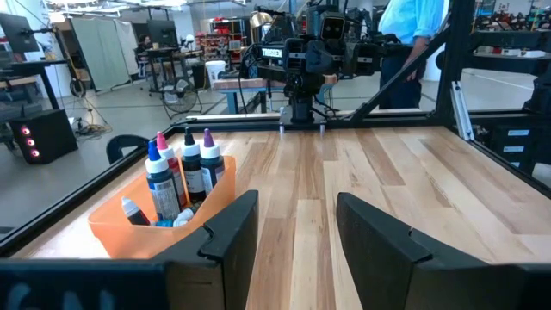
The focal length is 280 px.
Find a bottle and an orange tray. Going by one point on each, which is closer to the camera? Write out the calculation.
Bottle: pixel (161, 183), depth ≈ 37.2 cm
Orange tray: pixel (131, 241), depth ≈ 30.1 cm
Comparison: 30.1 < 37.2
Answer: orange tray
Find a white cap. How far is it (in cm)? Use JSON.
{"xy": [156, 166], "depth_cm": 36.6}
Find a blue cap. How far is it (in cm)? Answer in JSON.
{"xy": [151, 146], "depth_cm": 36.4}
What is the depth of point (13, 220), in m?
1.957
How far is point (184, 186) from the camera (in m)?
0.461
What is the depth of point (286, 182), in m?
0.490
